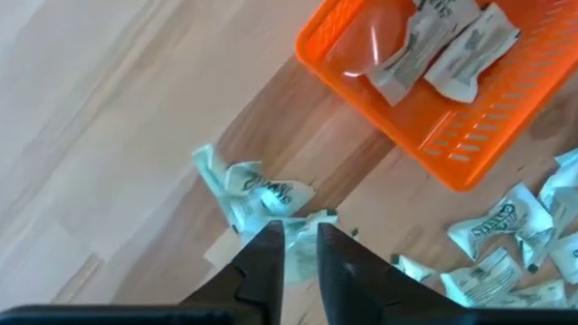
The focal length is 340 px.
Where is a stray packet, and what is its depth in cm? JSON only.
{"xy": [479, 283], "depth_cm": 21.9}
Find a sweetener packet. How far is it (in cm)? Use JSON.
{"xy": [426, 273], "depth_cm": 22.5}
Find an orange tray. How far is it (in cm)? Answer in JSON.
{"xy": [455, 136], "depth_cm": 19.5}
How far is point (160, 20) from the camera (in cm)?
20.6
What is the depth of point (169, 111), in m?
0.213
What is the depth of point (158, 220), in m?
0.221
